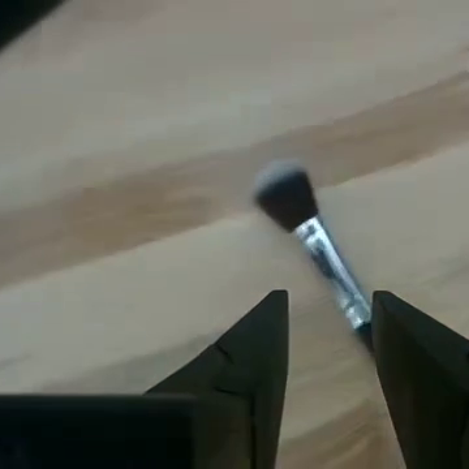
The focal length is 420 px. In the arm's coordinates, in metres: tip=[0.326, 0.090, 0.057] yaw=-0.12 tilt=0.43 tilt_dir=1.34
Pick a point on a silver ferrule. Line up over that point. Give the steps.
Silver ferrule: pixel (313, 235)
Spot straight below the gripper: (311, 296)
Error right in the picture ~ 0.001 m
Error up in the picture ~ 0.025 m
Picture right, in the arm's axes = (cos(yaw), sin(yaw)) = (cos(-0.12), sin(-0.12)) = (0.993, -0.120)
Picture up, in the arm's axes = (-sin(yaw), cos(yaw)) = (0.120, 0.993)
Move = error right * picture right + error up * picture up = 0.001 * (0.993, -0.120) + 0.025 * (0.120, 0.993) = (0.004, 0.025) m
Target = tip + move = (0.326, 0.090) + (0.004, 0.025) = (0.330, 0.115) m
Length of the move = sqrt(0.004**2 + 0.025**2) = 0.025 m
Lined up before moving (within 0.02 m)? 0.025 >= 0.02, so no
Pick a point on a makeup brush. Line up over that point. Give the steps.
Makeup brush: pixel (284, 193)
Spot straight below the gripper: (311, 296)
Error right in the picture ~ -0.011 m
Error up in the picture ~ 0.042 m
Picture right, in the arm's axes = (cos(yaw), sin(yaw)) = (cos(-0.12), sin(-0.12)) = (0.993, -0.120)
Picture up, in the arm's axes = (-sin(yaw), cos(yaw)) = (0.120, 0.993)
Move = error right * picture right + error up * picture up = -0.011 * (0.993, -0.120) + 0.042 * (0.120, 0.993) = (-0.006, 0.043) m
Target = tip + move = (0.326, 0.090) + (-0.006, 0.043) = (0.320, 0.133) m
Length of the move = sqrt((-0.006)**2 + 0.043**2) = 0.043 m
Lined up before moving (within 0.02 m)? 0.043 >= 0.02, so no
